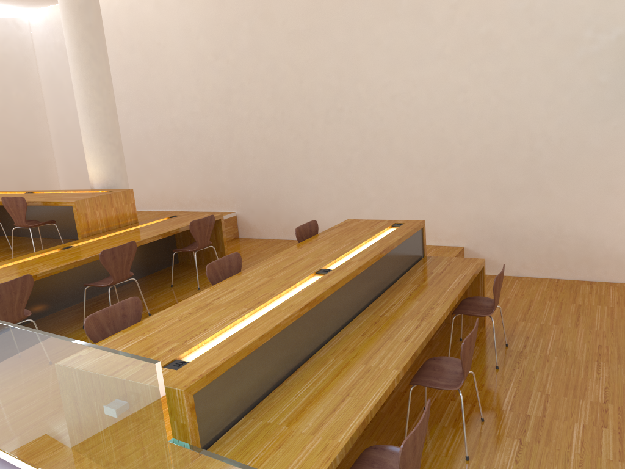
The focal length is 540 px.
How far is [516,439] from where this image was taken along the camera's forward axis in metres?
3.12

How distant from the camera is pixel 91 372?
88.0 inches

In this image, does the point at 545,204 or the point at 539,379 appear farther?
the point at 545,204

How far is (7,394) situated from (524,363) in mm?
3353

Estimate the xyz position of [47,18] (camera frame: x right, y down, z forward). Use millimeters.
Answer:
(-4141, -3377, 8472)

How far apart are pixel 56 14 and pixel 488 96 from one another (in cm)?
669

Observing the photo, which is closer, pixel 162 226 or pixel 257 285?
pixel 257 285

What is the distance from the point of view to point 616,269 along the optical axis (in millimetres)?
5462

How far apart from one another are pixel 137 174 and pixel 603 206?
6353mm

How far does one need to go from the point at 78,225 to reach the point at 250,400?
141 inches

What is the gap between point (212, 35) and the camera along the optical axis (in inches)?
279

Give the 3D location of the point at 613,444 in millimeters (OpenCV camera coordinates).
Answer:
(1664, 1164, 2996)

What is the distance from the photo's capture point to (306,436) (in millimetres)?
2281

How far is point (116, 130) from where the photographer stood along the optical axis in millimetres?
6273

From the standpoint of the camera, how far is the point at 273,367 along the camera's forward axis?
2.71 m

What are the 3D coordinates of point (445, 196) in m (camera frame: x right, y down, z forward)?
(1.50, -0.43, 6.12)

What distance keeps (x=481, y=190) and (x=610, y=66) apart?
1677 mm

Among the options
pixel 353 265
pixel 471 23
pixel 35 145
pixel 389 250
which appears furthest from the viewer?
pixel 35 145

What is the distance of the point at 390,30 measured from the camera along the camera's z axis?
236 inches

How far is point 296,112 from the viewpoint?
677 centimetres

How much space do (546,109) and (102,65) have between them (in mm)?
4788

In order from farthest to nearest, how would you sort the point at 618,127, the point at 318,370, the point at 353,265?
the point at 618,127 > the point at 353,265 > the point at 318,370
